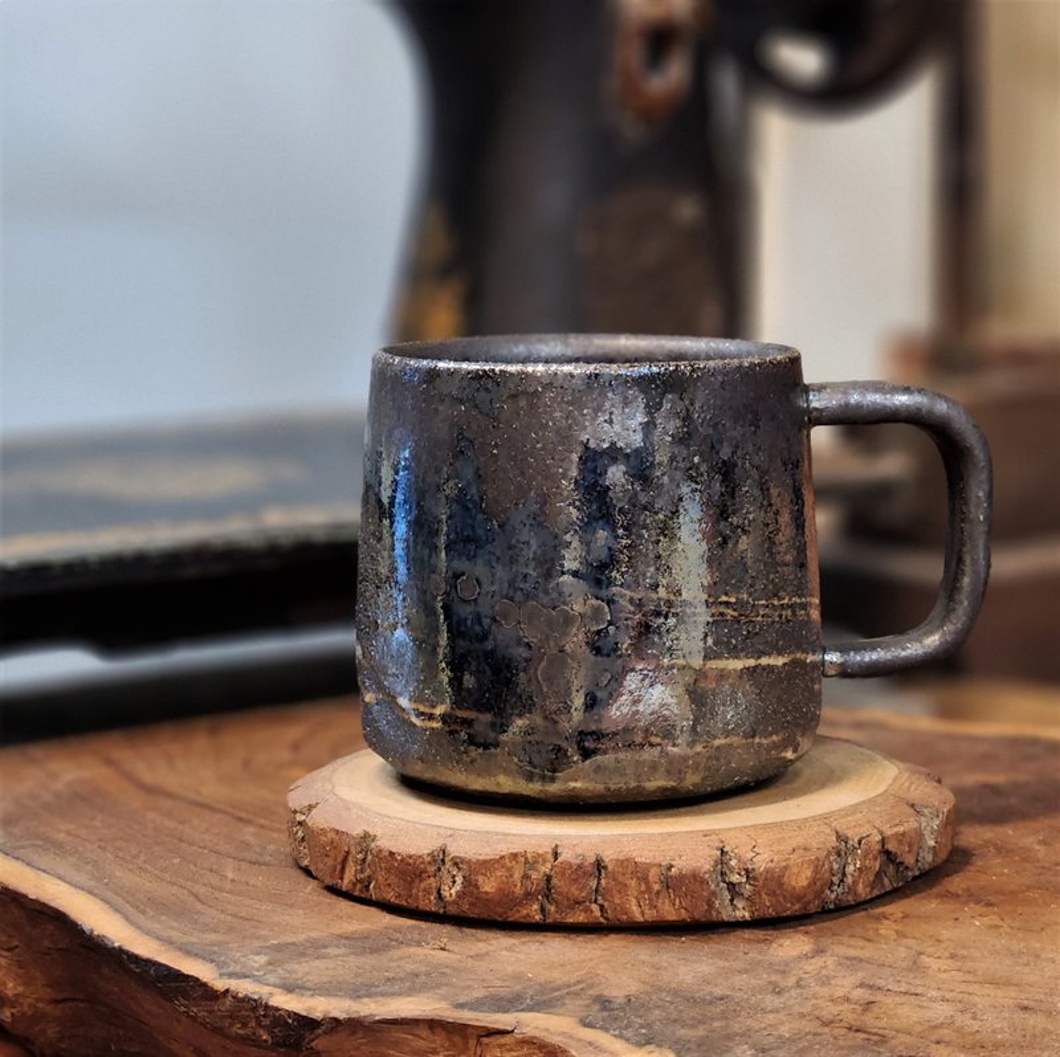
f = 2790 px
### What's the distance to the mug base at pixel (584, 774) from the camera position? Tell me briefly.
Approximately 513 mm.

### Camera-to-mug rim at pixel (583, 350) range? Tell me briefly.
Looks like 573 mm.

### Tell me the distance between the camera and the ceramic mug at pixel (616, 563). Tell me briefly.
510 mm.

### depth from camera for the point at (873, 770)
Answer in a sentence.
It's 553 mm away.

